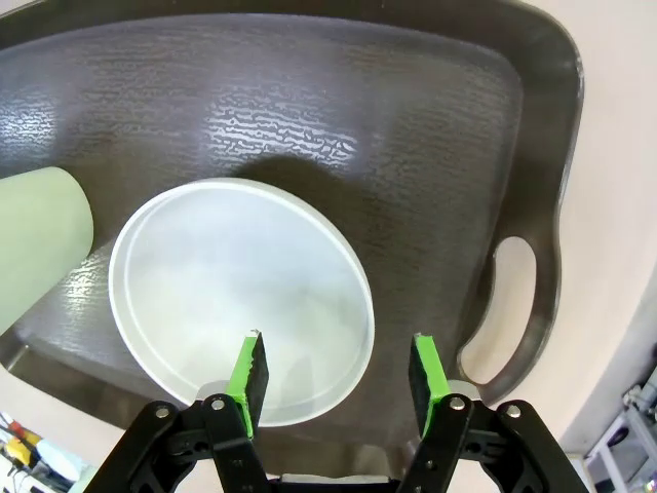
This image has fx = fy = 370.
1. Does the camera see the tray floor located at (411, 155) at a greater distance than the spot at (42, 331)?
No
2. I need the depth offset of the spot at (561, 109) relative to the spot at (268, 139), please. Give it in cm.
Around -3.6 centimetres
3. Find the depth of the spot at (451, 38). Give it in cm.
Around 14.0 centimetres
